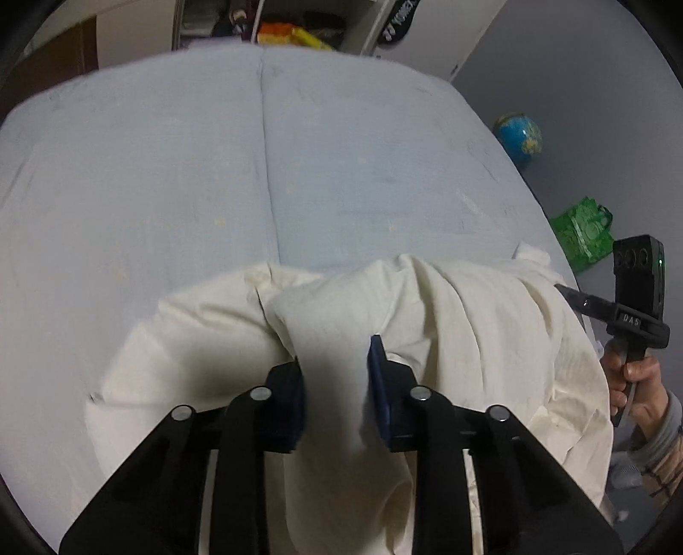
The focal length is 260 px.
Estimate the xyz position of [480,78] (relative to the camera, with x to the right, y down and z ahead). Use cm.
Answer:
(103.3, -151.0, 131.4)

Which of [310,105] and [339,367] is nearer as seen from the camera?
[339,367]

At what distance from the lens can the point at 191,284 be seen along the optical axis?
0.657 ft

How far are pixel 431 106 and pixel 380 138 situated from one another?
0.28 m

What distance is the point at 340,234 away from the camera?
0.873 feet

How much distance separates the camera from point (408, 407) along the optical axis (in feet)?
0.24

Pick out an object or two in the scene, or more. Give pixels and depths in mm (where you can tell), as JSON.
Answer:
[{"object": "green bag", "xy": [582, 230]}, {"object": "large cream garment", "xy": [448, 320], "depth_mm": 126}, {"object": "pale blue sheet", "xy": [170, 170], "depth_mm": 236}, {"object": "globe", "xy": [518, 136], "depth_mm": 947}]

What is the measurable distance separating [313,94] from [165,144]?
0.27 meters

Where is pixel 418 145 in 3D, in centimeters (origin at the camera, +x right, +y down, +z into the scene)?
(13.0, -23.1, 39.4)

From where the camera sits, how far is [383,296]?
0.432 ft

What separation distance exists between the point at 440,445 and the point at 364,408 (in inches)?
1.62

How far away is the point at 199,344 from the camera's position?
15.2 centimetres

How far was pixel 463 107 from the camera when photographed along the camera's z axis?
582 millimetres

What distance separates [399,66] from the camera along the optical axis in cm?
55.1

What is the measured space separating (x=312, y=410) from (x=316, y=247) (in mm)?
180

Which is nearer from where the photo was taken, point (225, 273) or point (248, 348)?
point (248, 348)

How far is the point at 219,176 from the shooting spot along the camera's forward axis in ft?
0.83

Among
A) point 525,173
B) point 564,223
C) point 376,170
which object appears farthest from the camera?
point 525,173
